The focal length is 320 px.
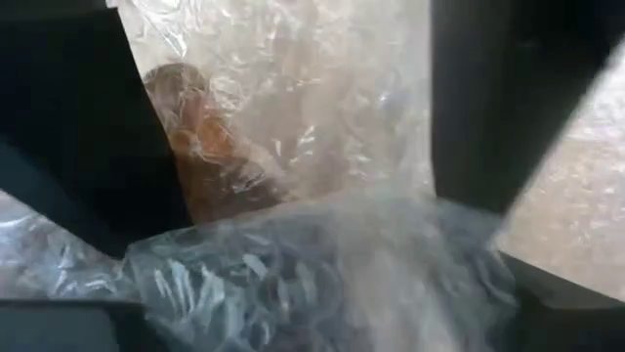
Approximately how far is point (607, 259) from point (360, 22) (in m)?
0.181

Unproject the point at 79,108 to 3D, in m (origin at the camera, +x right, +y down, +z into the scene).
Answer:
(-0.046, -0.014, 0.062)

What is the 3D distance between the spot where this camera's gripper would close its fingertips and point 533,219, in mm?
121

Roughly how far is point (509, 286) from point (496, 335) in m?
0.013

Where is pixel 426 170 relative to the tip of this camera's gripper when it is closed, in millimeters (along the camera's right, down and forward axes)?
(47, -22, 51)

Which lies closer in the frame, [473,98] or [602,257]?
[473,98]

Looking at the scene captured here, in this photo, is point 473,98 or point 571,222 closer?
point 473,98

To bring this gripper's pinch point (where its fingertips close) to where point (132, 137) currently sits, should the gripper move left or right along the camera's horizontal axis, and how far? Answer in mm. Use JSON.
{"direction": "left", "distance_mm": 52}

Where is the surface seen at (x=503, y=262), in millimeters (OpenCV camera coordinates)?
(44, 20, 72)

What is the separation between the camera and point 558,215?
166 mm

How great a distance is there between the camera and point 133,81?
69 mm

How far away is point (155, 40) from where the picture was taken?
6.63 inches

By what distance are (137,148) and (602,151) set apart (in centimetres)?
21.6

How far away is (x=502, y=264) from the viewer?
0.072m

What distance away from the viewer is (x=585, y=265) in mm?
165

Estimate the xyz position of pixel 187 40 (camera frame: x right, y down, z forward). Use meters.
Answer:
(-0.066, -0.072, 0.166)

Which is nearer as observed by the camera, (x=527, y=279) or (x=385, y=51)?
(x=527, y=279)

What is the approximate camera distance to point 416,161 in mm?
159

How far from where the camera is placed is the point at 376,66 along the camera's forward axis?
0.547 ft

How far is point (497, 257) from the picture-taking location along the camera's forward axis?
7.6cm

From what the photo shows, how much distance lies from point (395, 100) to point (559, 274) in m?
0.125

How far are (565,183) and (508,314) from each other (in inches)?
5.59

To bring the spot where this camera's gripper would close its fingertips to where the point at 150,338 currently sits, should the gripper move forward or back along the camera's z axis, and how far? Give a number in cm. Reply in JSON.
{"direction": "back", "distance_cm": 6.7}

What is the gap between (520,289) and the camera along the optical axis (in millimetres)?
62
